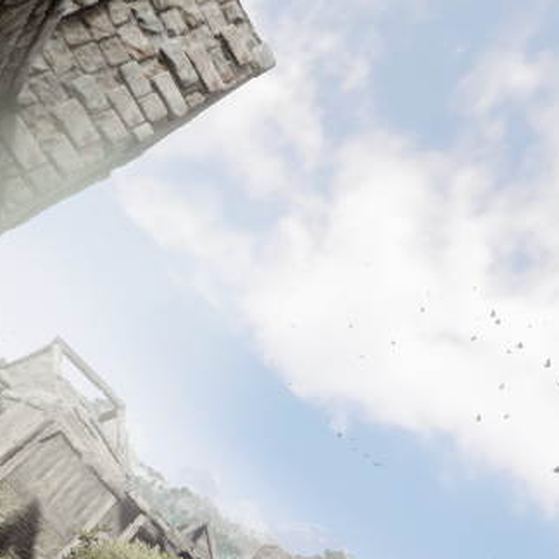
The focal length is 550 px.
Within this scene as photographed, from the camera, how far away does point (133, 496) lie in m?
22.3

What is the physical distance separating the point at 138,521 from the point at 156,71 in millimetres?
18255

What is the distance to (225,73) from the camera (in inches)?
372

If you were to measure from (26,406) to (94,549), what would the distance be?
14.1m

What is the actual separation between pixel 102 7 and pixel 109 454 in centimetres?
1944

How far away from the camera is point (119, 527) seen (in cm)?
2280

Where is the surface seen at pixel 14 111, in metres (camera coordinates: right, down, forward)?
(-3.60, -2.26, 7.27)

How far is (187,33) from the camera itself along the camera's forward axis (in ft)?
29.7

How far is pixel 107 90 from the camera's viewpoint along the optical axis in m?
8.11

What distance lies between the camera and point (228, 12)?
9.59 meters

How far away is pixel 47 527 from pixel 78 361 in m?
7.95

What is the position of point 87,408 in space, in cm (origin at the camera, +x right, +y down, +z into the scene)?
(-854, 564, 2368)

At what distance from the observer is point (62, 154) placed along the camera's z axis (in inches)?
298

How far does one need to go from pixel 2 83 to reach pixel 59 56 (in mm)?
1474

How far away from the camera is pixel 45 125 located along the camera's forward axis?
296 inches

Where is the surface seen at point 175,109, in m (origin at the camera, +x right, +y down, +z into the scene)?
(-1.70, -2.69, 8.72)

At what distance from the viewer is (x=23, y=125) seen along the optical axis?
7267 mm
